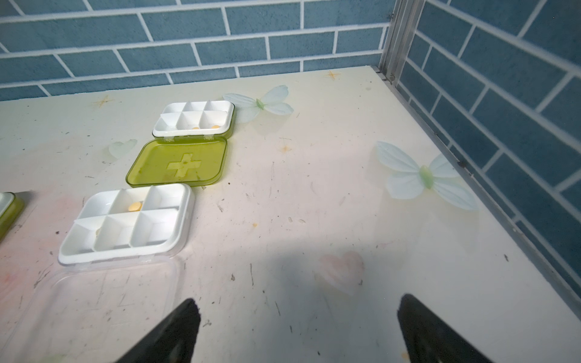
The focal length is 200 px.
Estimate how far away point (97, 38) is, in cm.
33.9
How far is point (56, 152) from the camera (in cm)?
26.3
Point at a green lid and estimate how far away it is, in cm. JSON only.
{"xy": [186, 160], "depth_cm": 23.6}
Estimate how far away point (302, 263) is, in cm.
17.1
